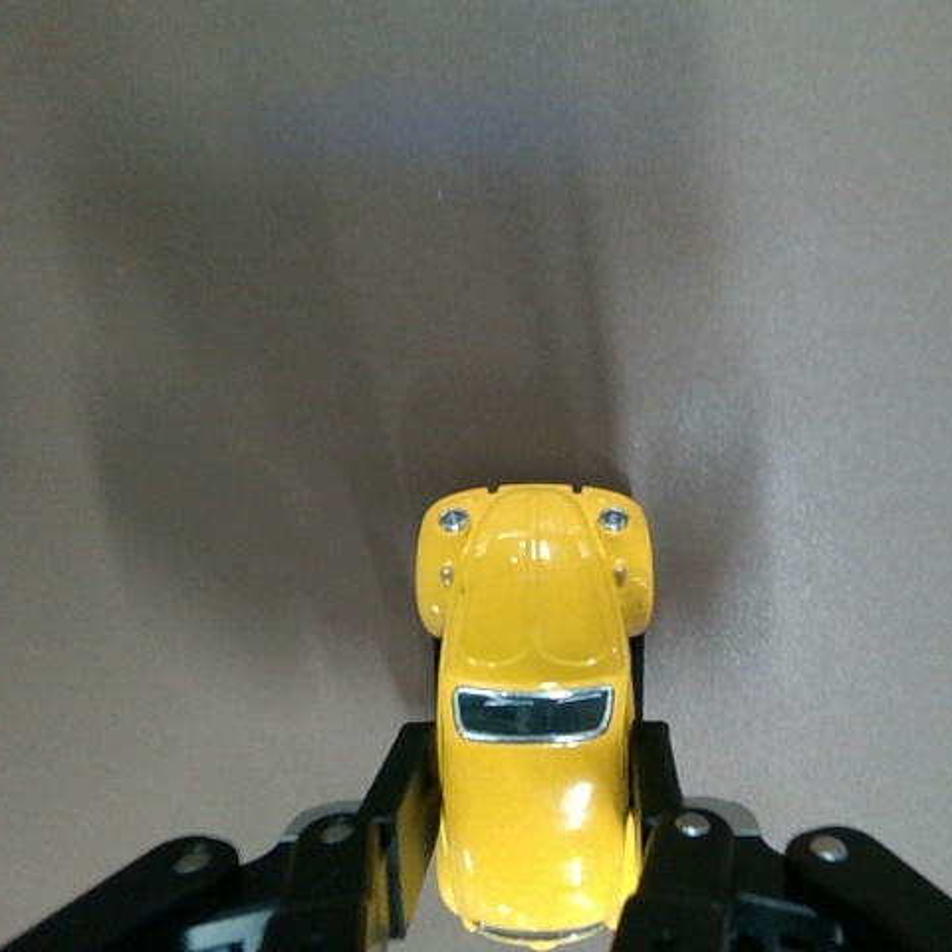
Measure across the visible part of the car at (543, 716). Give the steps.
Real size: about 3.5 cm
Edge pixels: (437, 716), (635, 716)
Apparent size = 635 - 437 = 198 px
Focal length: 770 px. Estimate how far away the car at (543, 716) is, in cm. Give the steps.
Distance = focal length * real size / apparent size = 770 * 3.5 / 198 = 13.6 cm
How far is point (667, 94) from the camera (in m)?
0.143
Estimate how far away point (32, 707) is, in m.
0.169
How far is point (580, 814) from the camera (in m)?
0.131
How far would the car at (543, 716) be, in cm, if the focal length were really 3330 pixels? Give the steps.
Distance = focal length * real size / apparent size = 3330 * 3.5 / 198 = 58.9 cm
